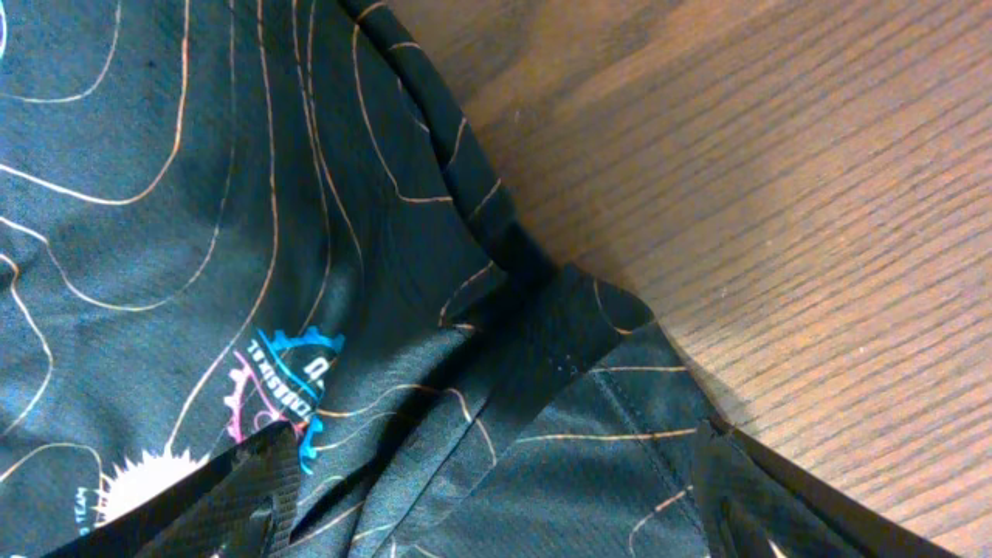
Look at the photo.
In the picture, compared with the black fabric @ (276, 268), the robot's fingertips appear lower.
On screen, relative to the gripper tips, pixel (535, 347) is higher.
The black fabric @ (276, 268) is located 7cm from the end effector's fingertips.
